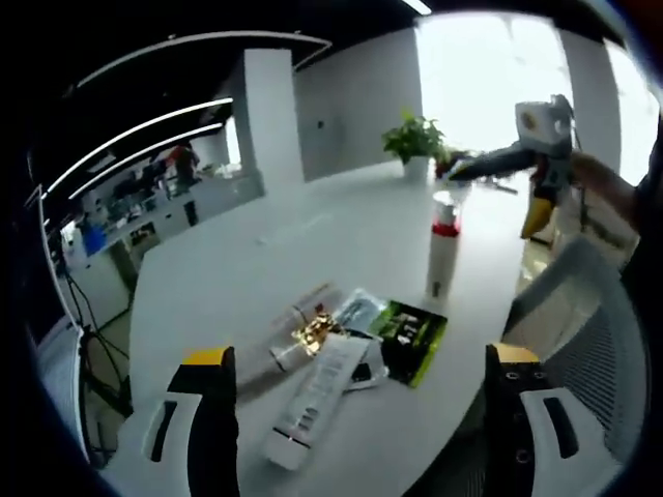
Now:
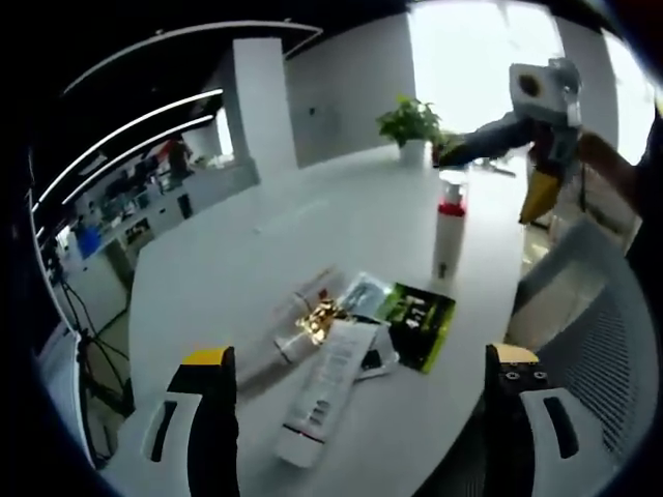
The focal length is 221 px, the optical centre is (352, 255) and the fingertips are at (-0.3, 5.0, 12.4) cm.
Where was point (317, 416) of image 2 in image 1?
[306, 423]
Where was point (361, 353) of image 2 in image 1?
[351, 366]
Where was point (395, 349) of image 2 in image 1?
[385, 364]
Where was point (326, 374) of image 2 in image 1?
[317, 384]
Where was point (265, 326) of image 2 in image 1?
[263, 336]
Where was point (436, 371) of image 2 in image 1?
[424, 385]
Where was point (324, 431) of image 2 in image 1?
[311, 436]
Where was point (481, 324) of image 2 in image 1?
[472, 341]
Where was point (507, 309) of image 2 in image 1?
[499, 328]
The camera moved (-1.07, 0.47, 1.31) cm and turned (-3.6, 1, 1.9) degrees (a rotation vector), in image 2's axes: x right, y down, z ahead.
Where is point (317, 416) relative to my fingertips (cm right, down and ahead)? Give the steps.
In image 1: (306, 423)
Lens distortion: too large to triangulate
Depth by eye ≈ 16.0 cm
Right of the camera ≈ -3.3 cm
Down from the camera ≈ 14.8 cm
Offset = (right, down, depth) - fingertips = (-3.3, 14.8, 16.0) - (-0.3, 5.0, 12.4) = (-3.0, 9.8, 3.6) cm
Between the fingers? no
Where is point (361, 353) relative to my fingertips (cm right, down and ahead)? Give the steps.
In image 1: (351, 366)
Lens distortion: small
Without the rotation = (351, 366) rotated by (3.6, -1, -1.9) degrees = (351, 349)
Disparity in x = 351 - 361 = -10 px
Pixels from centre = 351 - 352 = -1 px
Depth = (focal length · move right - pixels from centre · move ahead) / disparity = (221 · (-1.07) - (-1) · 1.31) / (-10) = (-236.47 - (-1.31)) / (-10) = -235.16 / (-10) = 23.5 cm
Right of the camera ≈ 0.9 cm
Down from the camera ≈ 11.3 cm
Offset = (right, down, depth) - fingertips = (0.9, 11.3, 23.5) - (-0.3, 5.0, 12.4) = (1.2, 6.3, 11.1) cm
Between the fingers? no
